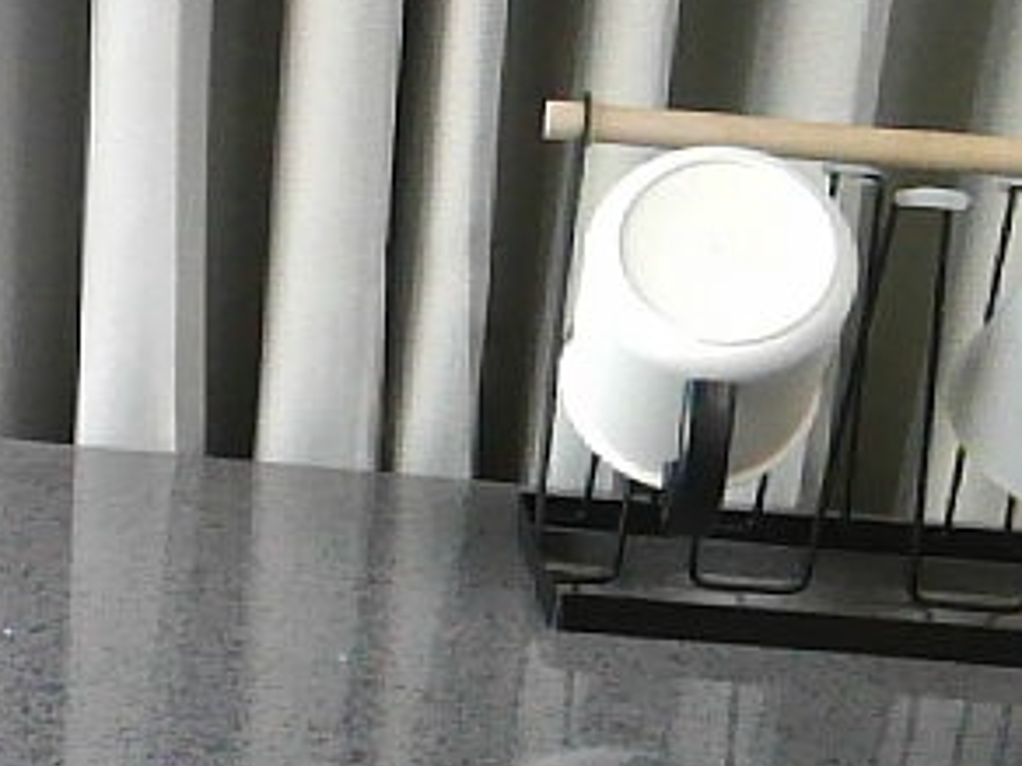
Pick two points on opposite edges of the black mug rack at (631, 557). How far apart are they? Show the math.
Actual size ≈ 18.6 cm
Edge pixels: (844, 649), (887, 130)
Apparent size = sqrt((887 - 844)^2 + (649 - 130)^2) = 521 px
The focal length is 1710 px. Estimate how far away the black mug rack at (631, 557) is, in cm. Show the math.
Distance from the camera = focal length * actual size / apparent size = 1710 * 18.6 / 521 = 61.0 cm
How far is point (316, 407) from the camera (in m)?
0.788
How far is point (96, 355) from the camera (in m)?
0.786
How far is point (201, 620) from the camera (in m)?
0.582
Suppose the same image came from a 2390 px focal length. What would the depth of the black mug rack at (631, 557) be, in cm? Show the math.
Distance from the camera = focal length * actual size / apparent size = 2390 * 18.6 / 521 = 85.3 cm
